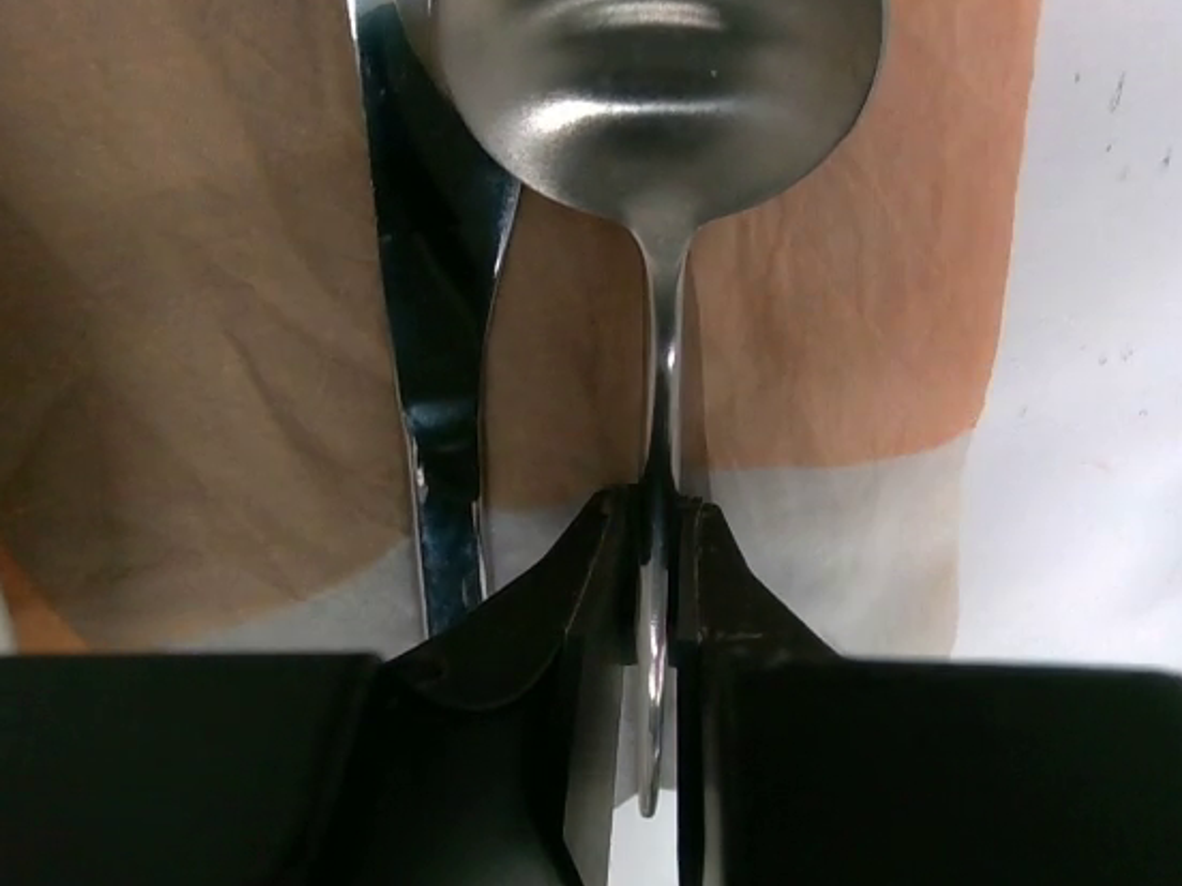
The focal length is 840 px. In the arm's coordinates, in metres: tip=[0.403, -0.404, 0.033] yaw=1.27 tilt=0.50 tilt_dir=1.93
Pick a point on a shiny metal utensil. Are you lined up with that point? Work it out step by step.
Shiny metal utensil: at (658, 60)
Going straight down, the gripper lands at: (650, 517)
Error right in the image ≈ -0.002 m
Error up in the image ≈ 0.078 m
Image right, in the arm's axes = (cos(yaw), sin(yaw)) = (cos(1.27), sin(1.27)) = (0.296, 0.955)
Image up, in the arm's axes = (-sin(yaw), cos(yaw)) = (-0.955, 0.296)
Move = error right * image right + error up * image up = -0.002 * (0.296, 0.955) + 0.078 * (-0.955, 0.296) = (-0.075, 0.021) m
Goal = tip + move = (0.403, -0.404) + (-0.075, 0.021) = (0.328, -0.383) m
Distance to move = sqrt((-0.075)^2 + 0.021^2) = 0.078 m
Lined up (within 0.02 m)? 0.078 >= 0.02, so no
